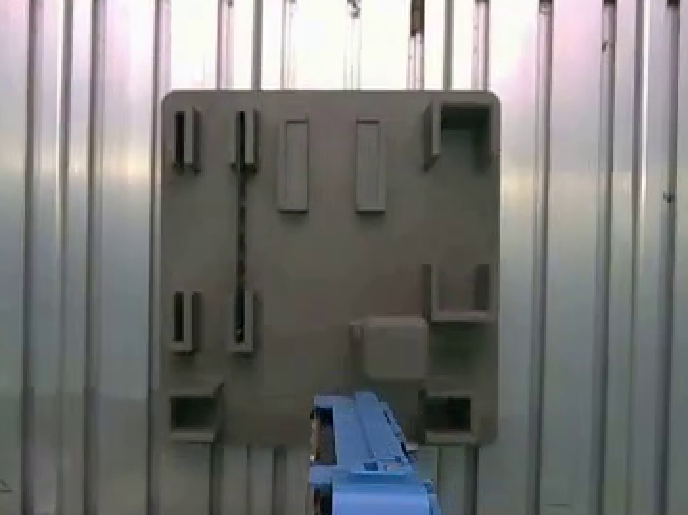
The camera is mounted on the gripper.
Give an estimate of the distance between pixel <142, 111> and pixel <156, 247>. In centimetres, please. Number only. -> 8.6
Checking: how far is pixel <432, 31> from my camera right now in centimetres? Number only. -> 48.6
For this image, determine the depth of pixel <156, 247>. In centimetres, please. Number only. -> 47.8
